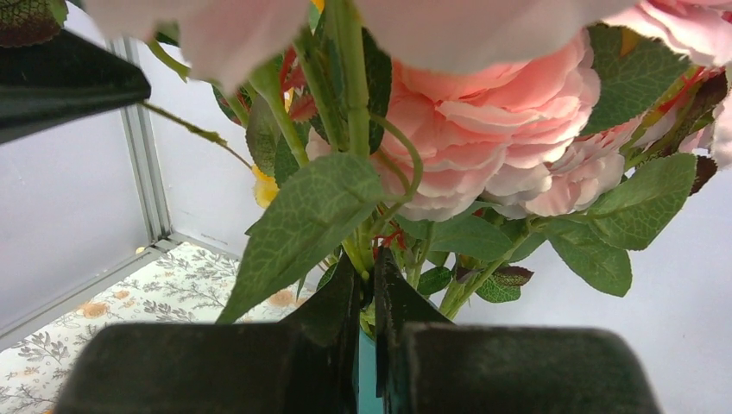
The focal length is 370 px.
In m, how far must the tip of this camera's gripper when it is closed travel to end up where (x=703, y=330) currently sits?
0.47

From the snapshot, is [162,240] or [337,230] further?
[162,240]

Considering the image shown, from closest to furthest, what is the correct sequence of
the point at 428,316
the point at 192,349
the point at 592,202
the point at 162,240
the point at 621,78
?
the point at 192,349 → the point at 428,316 → the point at 621,78 → the point at 592,202 → the point at 162,240

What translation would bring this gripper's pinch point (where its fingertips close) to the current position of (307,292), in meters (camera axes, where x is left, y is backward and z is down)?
(0.098, -0.450, 0.112)

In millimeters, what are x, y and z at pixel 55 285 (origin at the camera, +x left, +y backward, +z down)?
(499, -587, 119)

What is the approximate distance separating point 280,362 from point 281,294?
58.5 cm

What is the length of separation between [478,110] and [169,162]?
2.239 feet

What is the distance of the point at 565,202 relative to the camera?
14.4cm

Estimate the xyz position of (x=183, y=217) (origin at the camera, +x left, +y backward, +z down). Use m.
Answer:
(0.351, -0.701, 0.012)

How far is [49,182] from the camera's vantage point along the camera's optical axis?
0.54m

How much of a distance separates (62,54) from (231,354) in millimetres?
168

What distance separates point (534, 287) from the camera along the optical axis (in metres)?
0.48

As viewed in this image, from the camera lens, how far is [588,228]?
153 mm

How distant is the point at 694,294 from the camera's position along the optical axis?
403mm

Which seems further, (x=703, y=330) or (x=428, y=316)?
(x=703, y=330)

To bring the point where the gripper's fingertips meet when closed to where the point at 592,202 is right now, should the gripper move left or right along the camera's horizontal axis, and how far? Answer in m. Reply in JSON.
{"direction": "right", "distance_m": 0.089}

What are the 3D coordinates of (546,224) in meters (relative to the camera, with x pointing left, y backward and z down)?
(-0.080, -0.167, 0.006)

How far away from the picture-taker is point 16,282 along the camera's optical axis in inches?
21.14

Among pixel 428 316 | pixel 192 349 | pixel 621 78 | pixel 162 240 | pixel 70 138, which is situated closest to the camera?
pixel 192 349

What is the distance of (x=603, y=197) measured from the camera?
0.15 meters

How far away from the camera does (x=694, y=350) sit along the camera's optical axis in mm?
426

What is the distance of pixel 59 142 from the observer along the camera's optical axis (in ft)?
1.76

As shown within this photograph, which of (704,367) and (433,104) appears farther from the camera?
(704,367)

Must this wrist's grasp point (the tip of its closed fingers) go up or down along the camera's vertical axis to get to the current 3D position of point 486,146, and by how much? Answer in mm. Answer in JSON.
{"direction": "up", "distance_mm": 35}

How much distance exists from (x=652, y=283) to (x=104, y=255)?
2.688ft

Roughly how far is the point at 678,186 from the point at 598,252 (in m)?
0.04
